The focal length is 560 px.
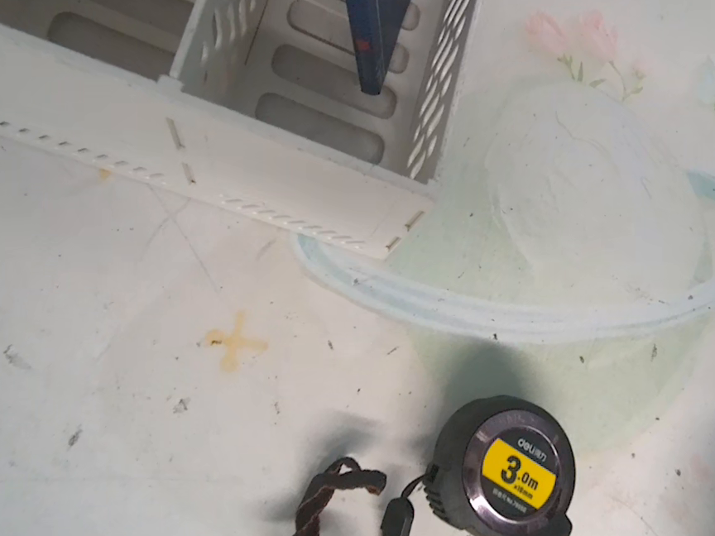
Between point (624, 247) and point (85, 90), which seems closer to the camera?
point (85, 90)

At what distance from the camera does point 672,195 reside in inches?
11.73

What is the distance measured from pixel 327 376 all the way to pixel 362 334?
23 millimetres

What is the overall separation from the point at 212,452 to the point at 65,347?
0.065 m

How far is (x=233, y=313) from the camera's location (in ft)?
0.829

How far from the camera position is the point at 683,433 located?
27.4cm

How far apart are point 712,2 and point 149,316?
1.227 ft

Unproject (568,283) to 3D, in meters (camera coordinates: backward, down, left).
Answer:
(-0.278, 0.008, -0.112)

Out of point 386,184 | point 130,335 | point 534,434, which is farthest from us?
point 130,335

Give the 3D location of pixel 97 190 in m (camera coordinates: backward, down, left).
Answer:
(-0.254, -0.029, 0.099)

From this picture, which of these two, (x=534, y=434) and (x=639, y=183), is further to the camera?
(x=639, y=183)

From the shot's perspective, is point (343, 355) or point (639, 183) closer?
point (343, 355)

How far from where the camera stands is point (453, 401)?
0.852 ft

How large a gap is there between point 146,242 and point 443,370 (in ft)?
0.444

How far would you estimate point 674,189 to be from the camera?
29.9 centimetres

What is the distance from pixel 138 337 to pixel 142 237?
3.8 cm

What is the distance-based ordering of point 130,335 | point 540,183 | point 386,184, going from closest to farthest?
1. point 386,184
2. point 130,335
3. point 540,183

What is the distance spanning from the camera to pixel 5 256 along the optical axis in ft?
0.806

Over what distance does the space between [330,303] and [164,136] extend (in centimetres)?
9.4

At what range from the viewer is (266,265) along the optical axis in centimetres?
25.8

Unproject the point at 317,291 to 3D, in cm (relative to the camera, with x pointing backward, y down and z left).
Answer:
(-25.9, 1.0, 1.5)

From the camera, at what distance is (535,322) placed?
10.68 inches

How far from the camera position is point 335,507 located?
0.808ft
